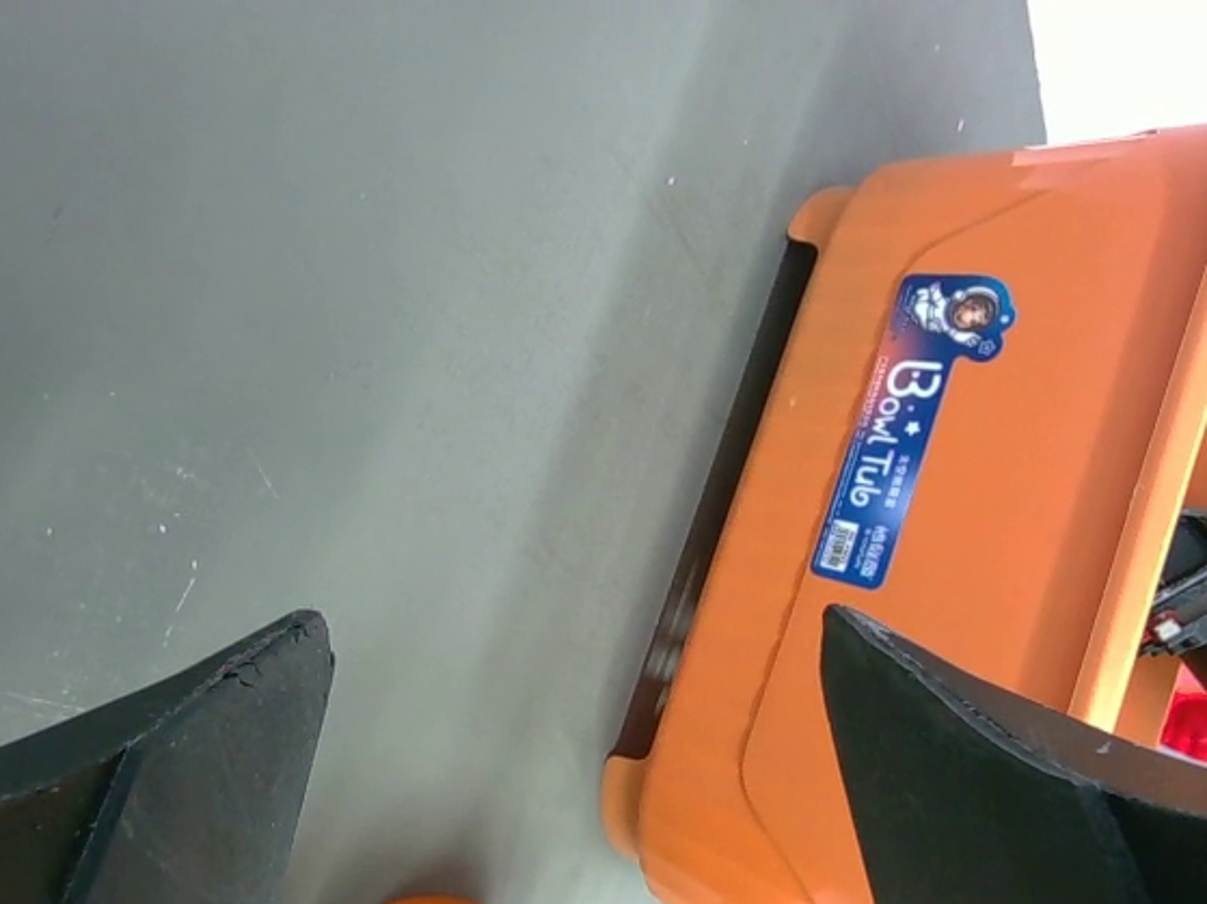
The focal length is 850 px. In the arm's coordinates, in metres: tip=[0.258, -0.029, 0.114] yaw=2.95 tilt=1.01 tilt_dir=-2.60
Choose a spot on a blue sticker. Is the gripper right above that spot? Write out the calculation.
Blue sticker: pixel (951, 318)
Going straight down, the gripper lands at: (269, 527)
Error right in the picture ≈ 0.220 m
Error up in the picture ≈ 0.048 m
Picture right, in the arm's axes = (cos(yaw), sin(yaw)) = (cos(2.95), sin(2.95)) = (-0.982, 0.190)
Picture up, in the arm's axes = (-sin(yaw), cos(yaw)) = (-0.190, -0.982)
Move = error right × picture right + error up × picture up = 0.220 × (-0.982, 0.190) + 0.048 × (-0.190, -0.982) = (-0.225, -0.005) m
Target = tip + move = (0.258, -0.029) + (-0.225, -0.005) = (0.033, -0.034) m
Length of the move = √((-0.225)² + (-0.005)²) = 0.225 m
Lined up (within 0.02 m)? 0.225 ≥ 0.02, so no
